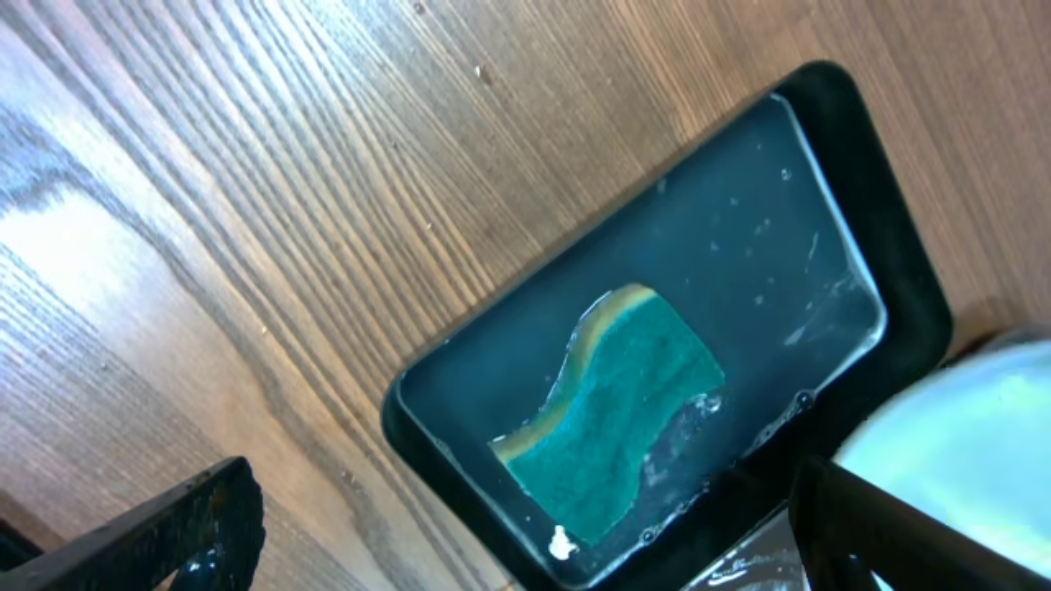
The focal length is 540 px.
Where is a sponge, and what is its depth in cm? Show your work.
Pixel: (641, 366)
Edges: (538, 503), (678, 315)
Size in pixels = √((678 - 538)² + (503 - 315)²) = 234 px
Actual size ≈ 11.8 cm
Distance from the camera = focal length · actual size / size in pixels = 540 · 11.8 / 234 = 27.2 cm
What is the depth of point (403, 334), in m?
0.257
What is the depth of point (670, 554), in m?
0.309
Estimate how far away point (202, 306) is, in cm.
23.3
